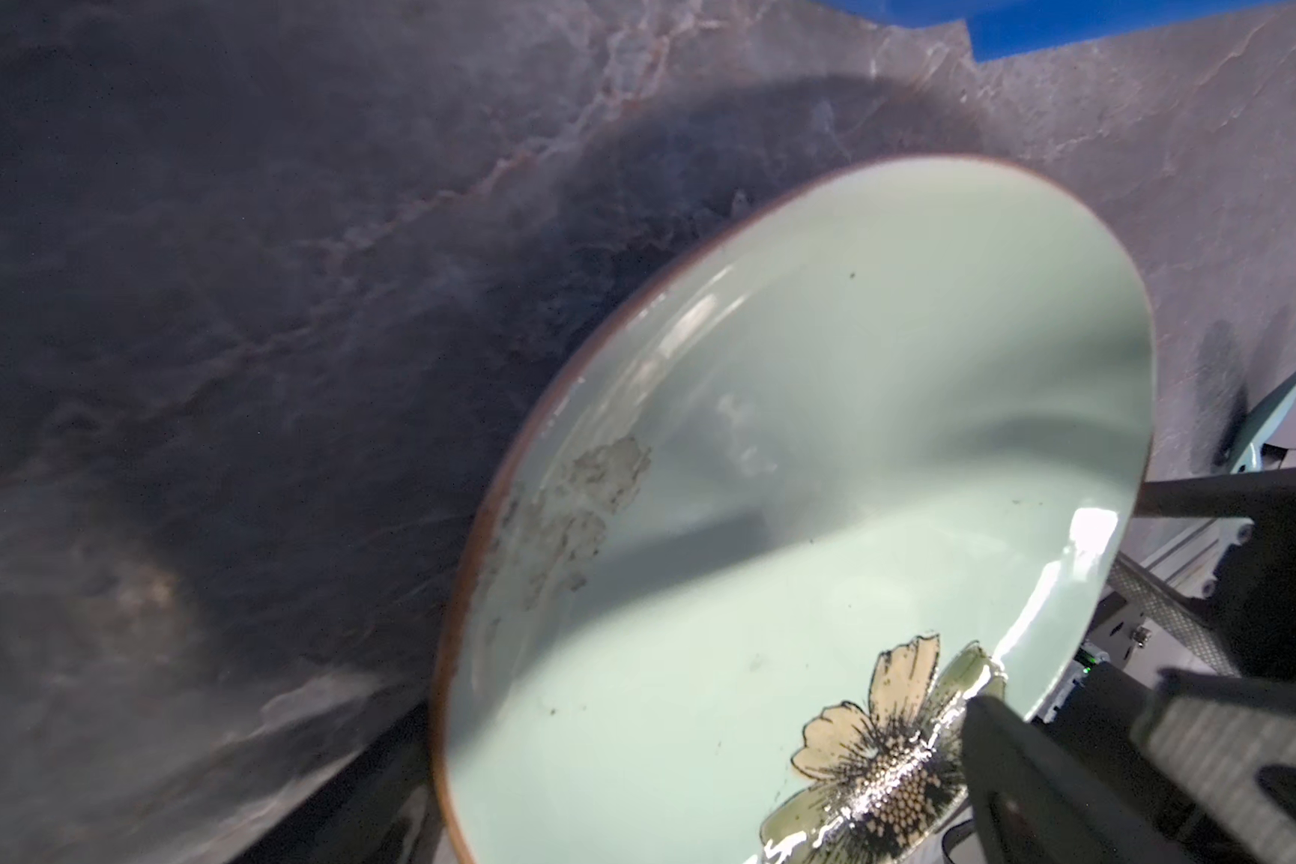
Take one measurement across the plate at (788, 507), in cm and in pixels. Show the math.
True span ~ 17.1 cm
Edge pixels: (438, 787), (1141, 281)
Span in pixels = sqrt((1141 - 438)**2 + (787 - 281)**2) = 866 px
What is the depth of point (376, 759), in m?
0.075
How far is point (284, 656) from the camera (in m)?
0.085
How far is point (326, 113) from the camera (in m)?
0.066
